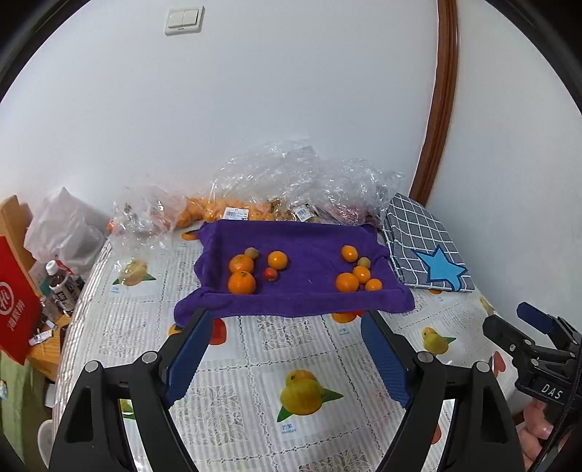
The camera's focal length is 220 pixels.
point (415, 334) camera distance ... 0.314m
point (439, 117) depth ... 0.522m
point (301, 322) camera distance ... 0.320m
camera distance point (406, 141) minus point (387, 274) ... 0.214m
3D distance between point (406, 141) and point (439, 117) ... 0.166m
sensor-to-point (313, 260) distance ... 0.431m
